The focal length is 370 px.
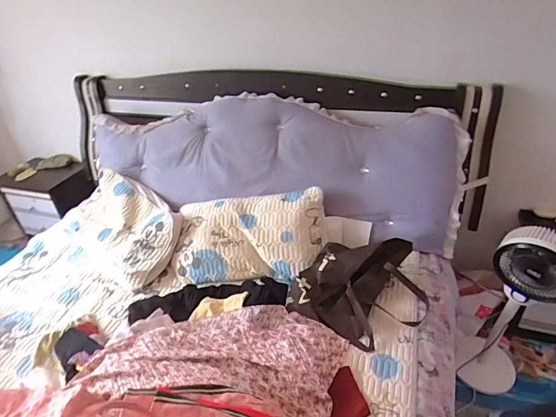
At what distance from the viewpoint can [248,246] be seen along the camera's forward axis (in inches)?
55.94

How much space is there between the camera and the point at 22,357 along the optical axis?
47.09 inches

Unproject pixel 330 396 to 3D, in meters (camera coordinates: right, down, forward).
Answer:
(0.143, 0.505, 1.008)

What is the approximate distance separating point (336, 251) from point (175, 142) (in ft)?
3.047

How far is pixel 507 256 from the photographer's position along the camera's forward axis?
1077mm

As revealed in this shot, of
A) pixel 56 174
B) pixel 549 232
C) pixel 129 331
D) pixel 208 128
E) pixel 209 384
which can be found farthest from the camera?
pixel 56 174

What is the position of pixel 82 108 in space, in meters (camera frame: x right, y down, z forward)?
(-1.075, -0.551, 2.058)

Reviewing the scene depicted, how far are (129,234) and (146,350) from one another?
676 millimetres

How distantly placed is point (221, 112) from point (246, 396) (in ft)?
3.831

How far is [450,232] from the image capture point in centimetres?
134.5

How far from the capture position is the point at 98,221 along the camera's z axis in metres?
1.679

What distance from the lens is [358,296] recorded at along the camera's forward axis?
4.066 ft

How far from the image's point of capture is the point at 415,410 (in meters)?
0.971

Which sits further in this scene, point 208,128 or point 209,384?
point 208,128

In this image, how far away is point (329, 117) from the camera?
1528 mm

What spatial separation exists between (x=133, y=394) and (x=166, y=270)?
0.649m

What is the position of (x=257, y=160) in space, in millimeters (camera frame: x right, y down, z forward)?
(-85, -194, 1525)

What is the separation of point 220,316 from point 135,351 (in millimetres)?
276

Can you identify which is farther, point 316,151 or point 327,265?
point 316,151

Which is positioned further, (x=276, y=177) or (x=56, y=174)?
(x=56, y=174)

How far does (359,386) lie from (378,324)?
0.655 ft

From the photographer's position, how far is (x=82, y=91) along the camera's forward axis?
202.8 cm

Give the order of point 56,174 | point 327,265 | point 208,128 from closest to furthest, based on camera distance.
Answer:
point 327,265 < point 208,128 < point 56,174
